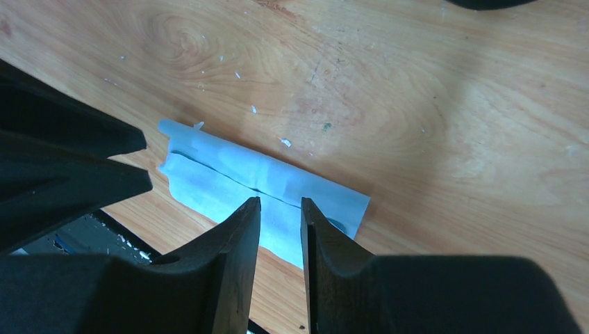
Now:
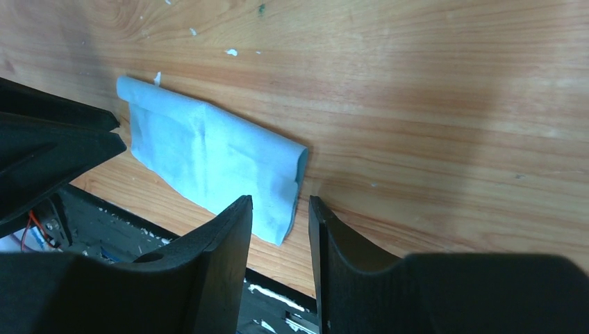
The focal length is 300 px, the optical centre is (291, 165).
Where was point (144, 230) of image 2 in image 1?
[122, 238]
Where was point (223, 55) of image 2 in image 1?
[276, 140]
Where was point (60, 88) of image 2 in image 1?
[70, 79]
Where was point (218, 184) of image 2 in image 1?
hidden
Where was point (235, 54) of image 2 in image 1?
[288, 145]
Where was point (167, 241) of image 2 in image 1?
[145, 254]
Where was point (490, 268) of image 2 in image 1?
on the gripper
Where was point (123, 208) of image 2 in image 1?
[104, 211]
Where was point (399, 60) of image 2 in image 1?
[422, 211]
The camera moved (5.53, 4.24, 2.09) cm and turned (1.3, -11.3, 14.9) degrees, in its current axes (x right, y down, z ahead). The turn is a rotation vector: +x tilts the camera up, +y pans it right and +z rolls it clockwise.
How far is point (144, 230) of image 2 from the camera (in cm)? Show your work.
Match in image 1: (122, 238)
Lens distortion: small
With the camera's turn undone = (122, 238) rotated by (-1.3, 11.3, -14.9) degrees = (214, 270)
Parallax in x = 214 - 144 = 70 px
Pixels from centre = 214 - 291 = -77 px
Depth = (focal length × move right - pixels from centre × move ahead) / parallax = (300 × 5.53 - (-77) × 2.09) / 70 = (1659 - (-160.93)) / 70 = 1819.93 / 70 = 26.0 cm
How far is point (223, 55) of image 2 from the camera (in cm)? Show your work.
Match in image 1: (276, 140)
Lens distortion: small
With the camera's turn undone = (276, 140) rotated by (-1.3, 11.3, -14.9) degrees = (330, 144)
Parallax in x = 330 - 223 = 107 px
Pixels from centre = 330 - 291 = 39 px
Depth = (focal length × move right - pixels from centre × move ahead) / parallax = (300 × 5.53 - 39 × 2.09) / 107 = (1659 - 81.51) / 107 = 1577.49 / 107 = 14.7 cm
